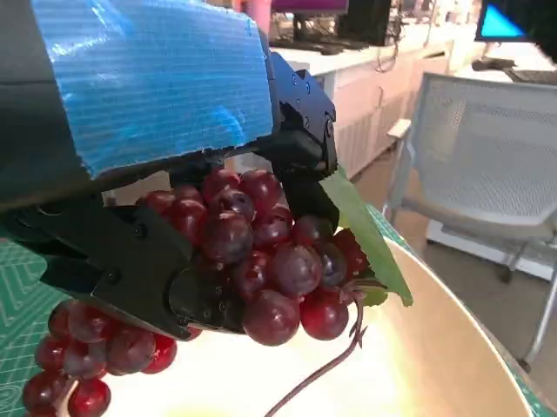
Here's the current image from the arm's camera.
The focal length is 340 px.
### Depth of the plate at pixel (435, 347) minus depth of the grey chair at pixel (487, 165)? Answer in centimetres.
-67.1 cm

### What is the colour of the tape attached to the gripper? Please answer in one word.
Blue

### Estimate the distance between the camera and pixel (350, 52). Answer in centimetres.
160.6 cm

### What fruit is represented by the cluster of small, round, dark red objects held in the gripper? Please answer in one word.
Grapes

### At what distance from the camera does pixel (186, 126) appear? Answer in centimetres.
6.5 cm

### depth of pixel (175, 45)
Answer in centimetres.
6.2 cm

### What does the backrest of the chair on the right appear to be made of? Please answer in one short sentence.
The backrest appears to be made of mesh fabric.

